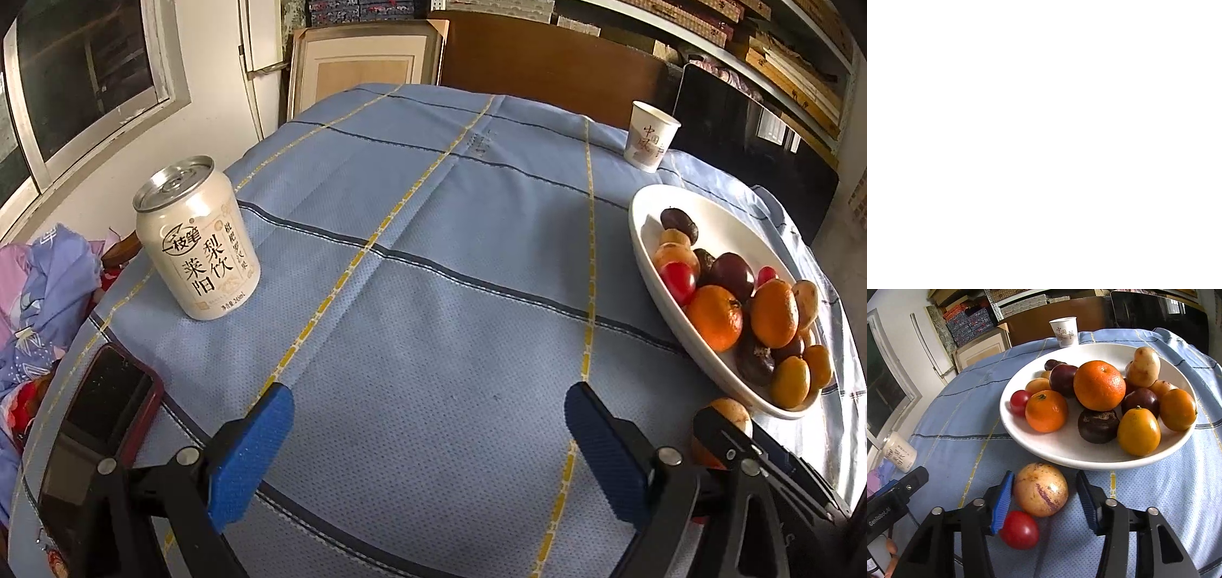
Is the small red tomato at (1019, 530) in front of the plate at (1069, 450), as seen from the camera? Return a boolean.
true

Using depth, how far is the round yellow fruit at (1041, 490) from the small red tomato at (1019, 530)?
34 mm

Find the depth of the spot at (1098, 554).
79 mm

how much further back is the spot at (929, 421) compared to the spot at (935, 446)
87 mm

